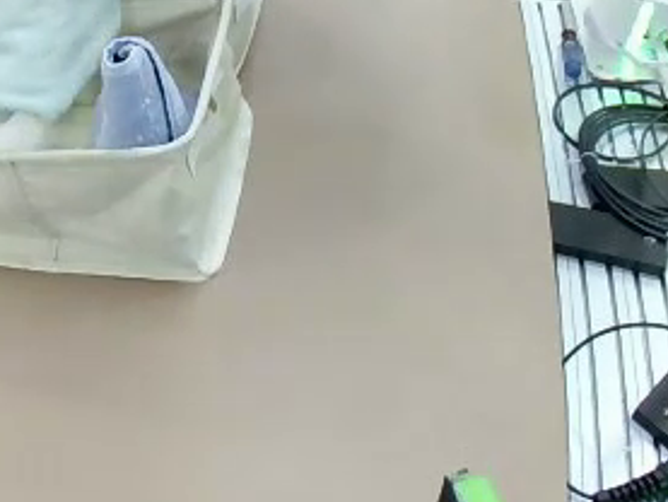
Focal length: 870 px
Looking at this photo, is point <362, 230> or point <10, 500> farther from where the picture was taken? Answer in a sentence. Answer: Of point <362, 230> and point <10, 500>, the camera is farther from point <362, 230>.
Looking at this photo, is point <302, 66> or the table at pixel <203, 479> farther from where the picture was taken? Answer in a sentence. Answer: Of point <302, 66> and the table at pixel <203, 479>, the camera is farther from point <302, 66>.
Looking at this photo, is point <203, 358> or point <563, 3> farther from where the picture was taken? Answer in a sentence. Answer: Of point <203, 358> and point <563, 3>, the camera is farther from point <563, 3>.
Looking at this photo, is point <623, 372> or point <471, 438> farther from where the picture was taken? Answer in a sentence. Answer: Of point <623, 372> and point <471, 438>, the camera is farther from point <623, 372>.
Judging from the image, how far is point <302, 66> from the table at pixel <203, 479> in centimetres? Answer in a sentence. Answer: distance from point <302, 66> to the table at pixel <203, 479> is roughly 44.7 cm
